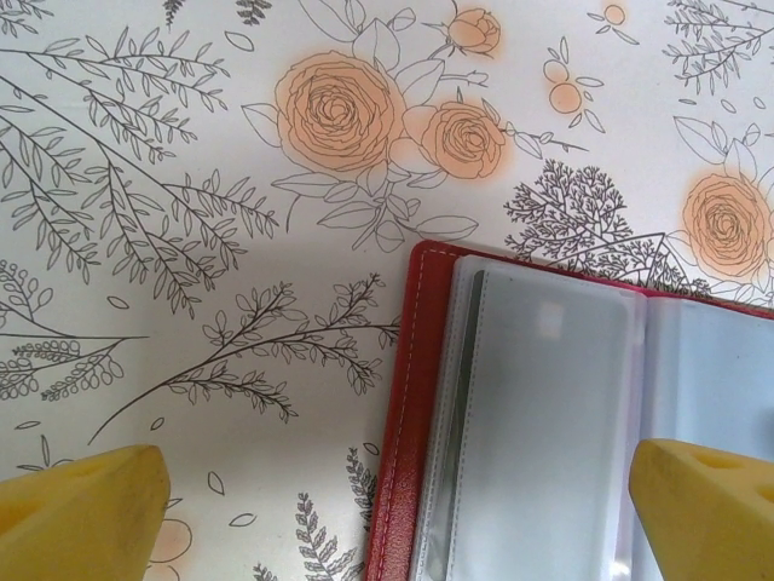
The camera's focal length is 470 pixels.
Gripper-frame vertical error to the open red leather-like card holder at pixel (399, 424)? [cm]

down 2.3 centimetres

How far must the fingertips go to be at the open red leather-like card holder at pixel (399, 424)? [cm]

4.4 centimetres

